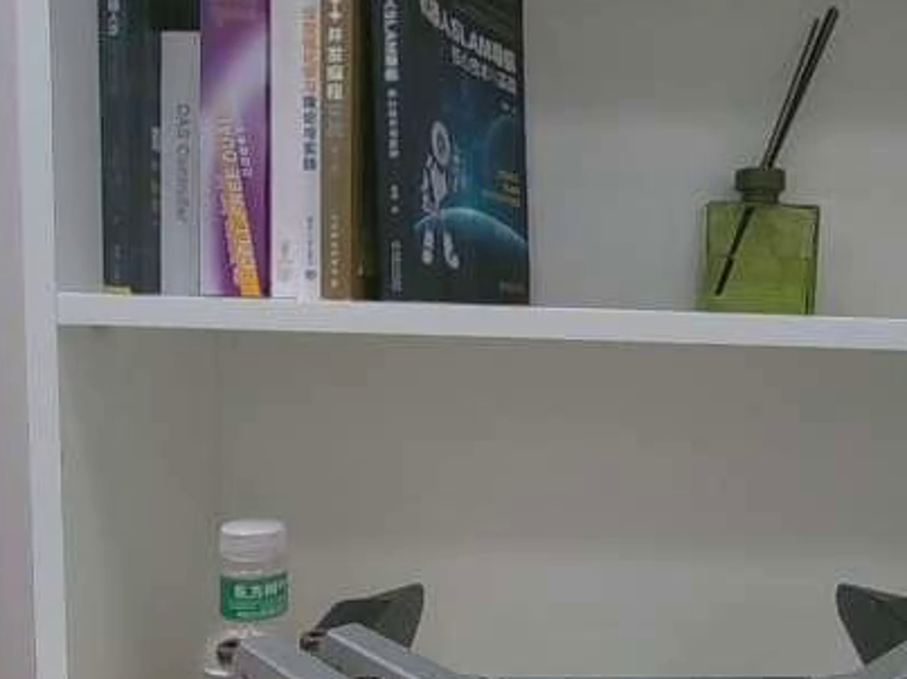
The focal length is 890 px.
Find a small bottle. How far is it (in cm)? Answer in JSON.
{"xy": [759, 241], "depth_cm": 70.6}
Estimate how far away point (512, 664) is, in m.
0.78
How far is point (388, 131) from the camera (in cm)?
54.3
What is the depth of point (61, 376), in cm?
50.8
